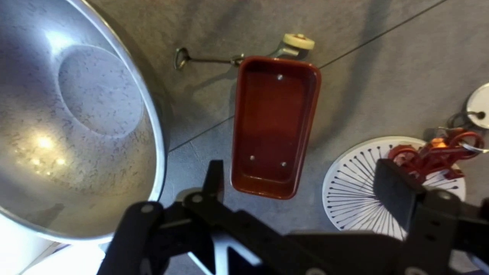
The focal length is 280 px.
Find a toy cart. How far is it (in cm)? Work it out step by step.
Pixel: (274, 126)
Edge pixels: (245, 56), (263, 196)
Apparent span = sqrt((263 - 245)^2 + (196 - 56)^2) = 141 px
Actual span: about 10.2 cm
Distance = focal length * actual span / apparent span = 280 * 10.2 / 141 = 20.3 cm
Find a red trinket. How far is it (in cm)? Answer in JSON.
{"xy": [439, 158], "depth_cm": 19.6}
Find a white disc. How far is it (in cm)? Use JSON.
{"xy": [351, 191], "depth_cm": 23.0}
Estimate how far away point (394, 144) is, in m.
0.206
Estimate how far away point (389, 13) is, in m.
0.178
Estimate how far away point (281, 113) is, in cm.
18.9
